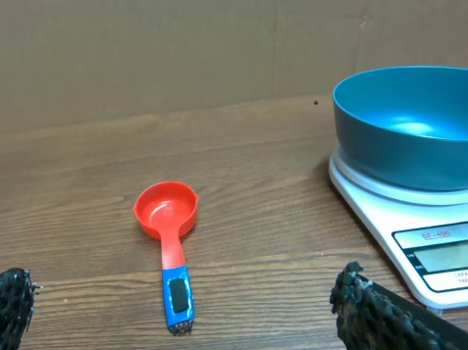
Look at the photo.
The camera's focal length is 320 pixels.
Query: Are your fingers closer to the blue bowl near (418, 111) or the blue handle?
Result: the blue handle
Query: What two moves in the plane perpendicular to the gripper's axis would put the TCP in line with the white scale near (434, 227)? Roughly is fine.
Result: 21 cm to the right and 8 cm down
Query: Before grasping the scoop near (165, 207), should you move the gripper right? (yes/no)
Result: no
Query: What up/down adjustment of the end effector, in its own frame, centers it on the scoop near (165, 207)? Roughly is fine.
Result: 11 cm down
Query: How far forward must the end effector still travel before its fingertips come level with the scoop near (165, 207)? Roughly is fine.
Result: approximately 22 cm
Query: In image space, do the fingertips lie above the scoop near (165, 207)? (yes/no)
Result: no
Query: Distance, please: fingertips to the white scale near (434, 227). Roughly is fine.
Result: approximately 27 cm
